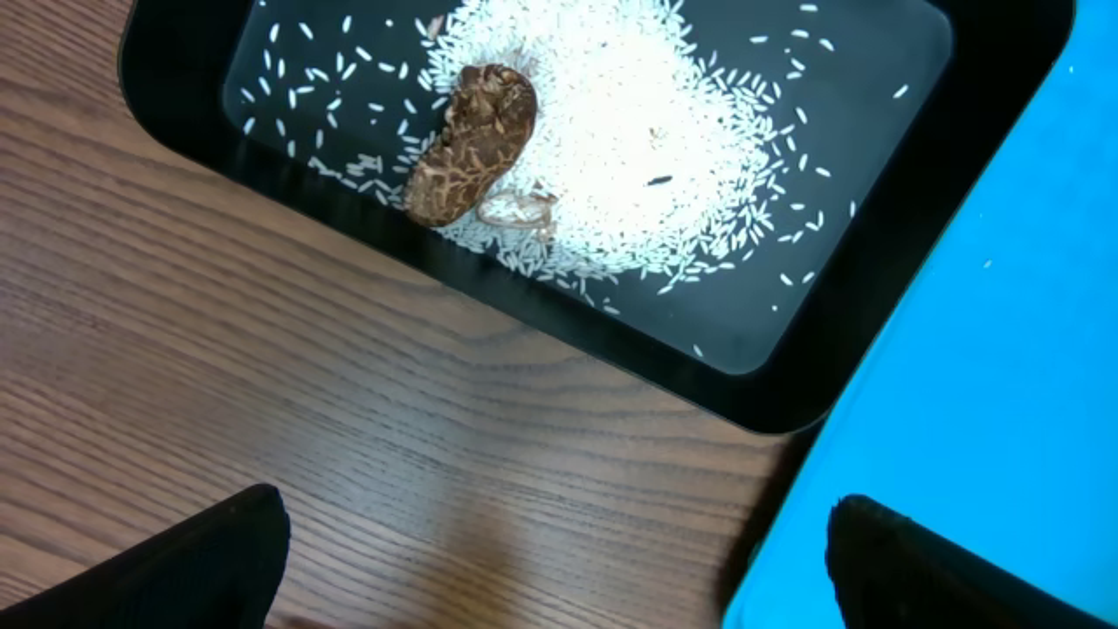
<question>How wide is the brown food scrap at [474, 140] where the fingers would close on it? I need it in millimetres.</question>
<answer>Approximately 27 millimetres.</answer>
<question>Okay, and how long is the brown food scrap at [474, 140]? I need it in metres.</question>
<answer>Around 0.061 metres, longest side.</answer>
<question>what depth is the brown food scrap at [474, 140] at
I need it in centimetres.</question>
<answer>Roughly 19.9 centimetres.</answer>
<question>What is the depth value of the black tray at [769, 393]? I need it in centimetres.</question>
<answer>That's 24.2 centimetres.</answer>
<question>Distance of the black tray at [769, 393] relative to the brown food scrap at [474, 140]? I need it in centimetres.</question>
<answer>Straight line: 15.8 centimetres.</answer>
